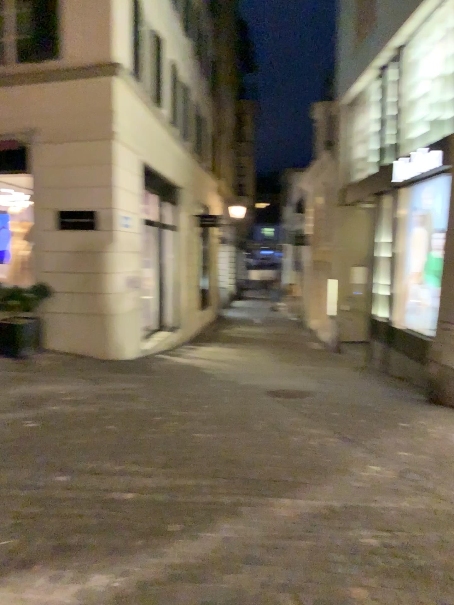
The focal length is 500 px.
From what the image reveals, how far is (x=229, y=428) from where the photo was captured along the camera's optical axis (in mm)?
4957

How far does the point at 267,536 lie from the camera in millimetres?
2713

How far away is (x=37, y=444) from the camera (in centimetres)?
420

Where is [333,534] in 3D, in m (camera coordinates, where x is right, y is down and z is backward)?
(0.59, 1.31, -2.77)

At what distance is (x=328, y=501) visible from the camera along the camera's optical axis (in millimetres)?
3227

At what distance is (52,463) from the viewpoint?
3.76m

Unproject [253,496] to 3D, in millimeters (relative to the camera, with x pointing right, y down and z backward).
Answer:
(175, 1299, -3264)

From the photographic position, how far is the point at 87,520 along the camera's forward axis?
2848 millimetres

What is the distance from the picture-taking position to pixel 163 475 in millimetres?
3609

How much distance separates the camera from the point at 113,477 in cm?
352

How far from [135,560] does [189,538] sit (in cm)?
33

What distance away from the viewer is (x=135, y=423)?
495 cm

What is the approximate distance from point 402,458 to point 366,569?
1919 mm

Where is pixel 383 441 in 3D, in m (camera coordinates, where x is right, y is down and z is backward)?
(1.44, 1.34, -4.61)
